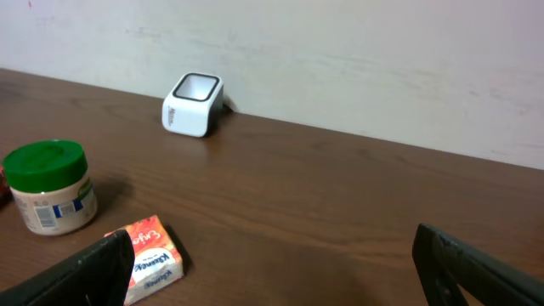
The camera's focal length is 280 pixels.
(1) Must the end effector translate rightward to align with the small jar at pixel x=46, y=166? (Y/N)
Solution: N
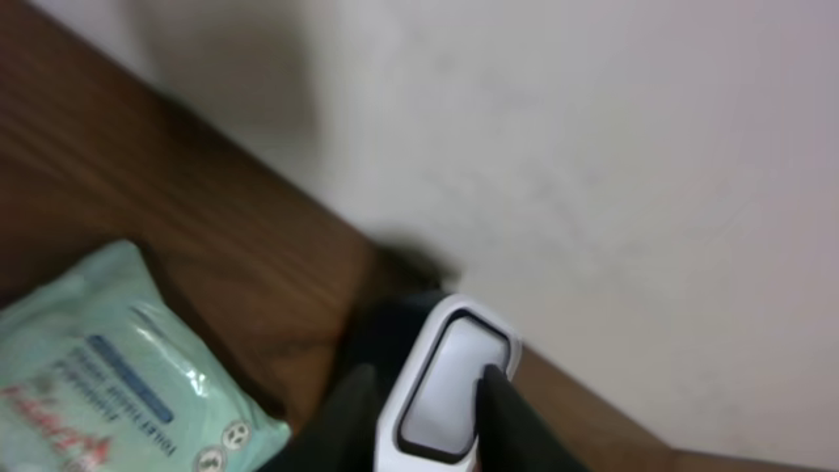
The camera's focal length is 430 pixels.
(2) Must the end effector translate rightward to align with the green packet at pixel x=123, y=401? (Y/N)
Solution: N
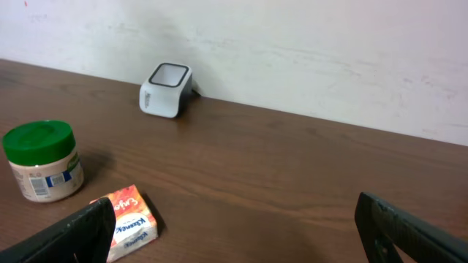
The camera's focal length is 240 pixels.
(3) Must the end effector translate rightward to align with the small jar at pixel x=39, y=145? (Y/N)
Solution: N
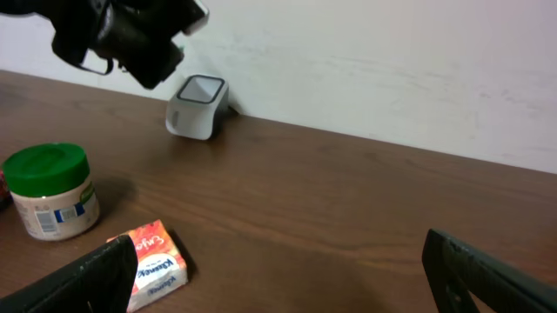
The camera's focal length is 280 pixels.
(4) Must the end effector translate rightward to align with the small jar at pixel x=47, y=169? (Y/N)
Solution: N
